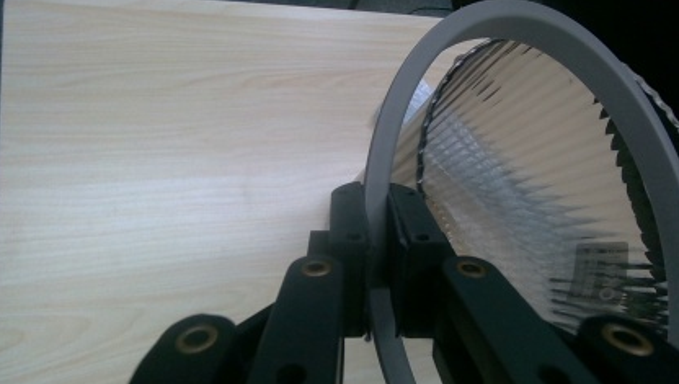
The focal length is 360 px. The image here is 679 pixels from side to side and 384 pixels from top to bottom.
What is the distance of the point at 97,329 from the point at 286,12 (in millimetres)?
406

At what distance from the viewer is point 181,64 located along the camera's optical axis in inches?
15.55

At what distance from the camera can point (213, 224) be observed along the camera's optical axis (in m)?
0.368

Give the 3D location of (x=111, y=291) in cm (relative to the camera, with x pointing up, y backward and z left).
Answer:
(-9.3, -33.0, 21.4)

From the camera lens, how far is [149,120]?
372 mm

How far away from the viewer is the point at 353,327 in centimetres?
8.2

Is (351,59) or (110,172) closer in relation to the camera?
(110,172)

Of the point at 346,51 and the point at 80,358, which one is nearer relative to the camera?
the point at 80,358

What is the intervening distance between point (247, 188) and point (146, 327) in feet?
0.538

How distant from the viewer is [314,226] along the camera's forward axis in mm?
400

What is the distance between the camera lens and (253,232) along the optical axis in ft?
1.242

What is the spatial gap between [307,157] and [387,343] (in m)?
0.335

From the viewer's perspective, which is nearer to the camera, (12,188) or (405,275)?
(405,275)

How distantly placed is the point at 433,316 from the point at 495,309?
2.2cm

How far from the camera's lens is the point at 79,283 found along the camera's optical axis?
32.4cm

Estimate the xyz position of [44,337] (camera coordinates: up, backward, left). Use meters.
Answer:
(-0.127, -0.309, 0.258)

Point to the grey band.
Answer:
(565, 61)

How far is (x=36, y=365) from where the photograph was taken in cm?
30.3
